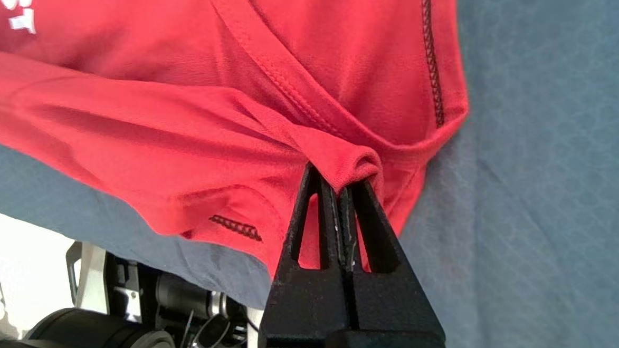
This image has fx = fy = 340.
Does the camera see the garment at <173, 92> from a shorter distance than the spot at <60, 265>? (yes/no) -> yes
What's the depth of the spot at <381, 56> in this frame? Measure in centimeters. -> around 14.3 cm
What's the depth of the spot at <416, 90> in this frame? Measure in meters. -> around 0.147 m
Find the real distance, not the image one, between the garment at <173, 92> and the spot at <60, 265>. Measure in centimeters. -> around 121.6 cm
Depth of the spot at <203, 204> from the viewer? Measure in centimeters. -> around 17.3 cm
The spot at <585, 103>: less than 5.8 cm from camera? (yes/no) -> no
